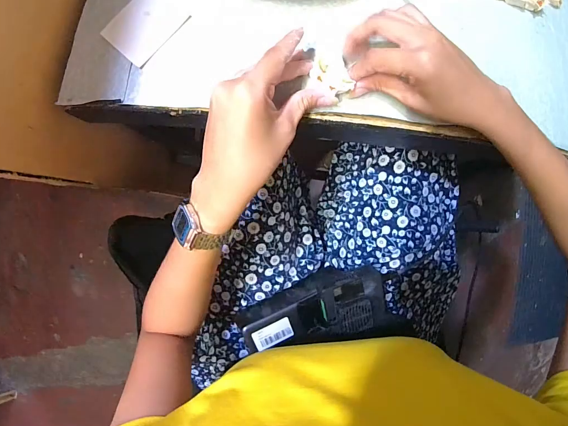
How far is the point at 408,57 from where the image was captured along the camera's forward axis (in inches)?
8.33

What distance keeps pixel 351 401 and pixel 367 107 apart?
0.24m

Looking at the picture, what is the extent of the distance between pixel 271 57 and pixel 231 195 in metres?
0.10

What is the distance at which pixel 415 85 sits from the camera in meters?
0.22

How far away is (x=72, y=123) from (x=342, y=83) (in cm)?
30.6

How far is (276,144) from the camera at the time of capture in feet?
0.79

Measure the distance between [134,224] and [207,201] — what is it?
0.19 m

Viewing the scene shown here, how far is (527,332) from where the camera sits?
75.5cm

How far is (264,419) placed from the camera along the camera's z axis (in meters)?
0.22

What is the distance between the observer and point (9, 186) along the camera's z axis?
80.4 cm

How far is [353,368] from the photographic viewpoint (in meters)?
0.26

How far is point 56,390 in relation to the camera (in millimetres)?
806

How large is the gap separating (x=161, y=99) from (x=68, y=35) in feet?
0.47

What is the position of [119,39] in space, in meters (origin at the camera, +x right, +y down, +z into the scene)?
(-0.163, -0.172, 0.279)

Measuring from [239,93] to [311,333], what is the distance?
12.40 inches

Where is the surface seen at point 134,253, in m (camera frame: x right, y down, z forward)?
(-0.188, 0.055, 0.404)

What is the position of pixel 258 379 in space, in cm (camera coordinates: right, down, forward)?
(-1.8, 13.7, 25.5)

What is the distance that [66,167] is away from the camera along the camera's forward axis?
1.186ft
